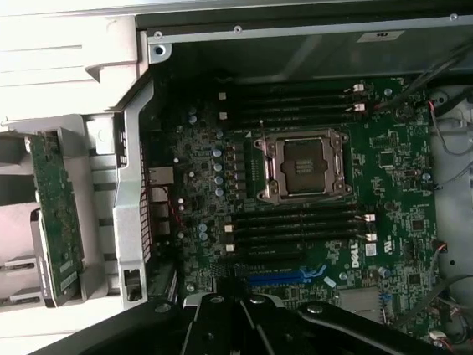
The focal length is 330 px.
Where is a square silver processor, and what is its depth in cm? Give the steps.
Pixel: (304, 169)
Edges: (265, 170), (342, 163)
Span in the image = sqrt((342 - 265)^2 + (170 - 163)^2) = 77 px
Physical span: about 8.4 cm
Distance = focal length * physical span / span in the image = 330 * 8.4 / 77 = 36.0 cm
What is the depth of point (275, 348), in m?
0.078
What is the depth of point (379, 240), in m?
0.354
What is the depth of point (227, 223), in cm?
34.0
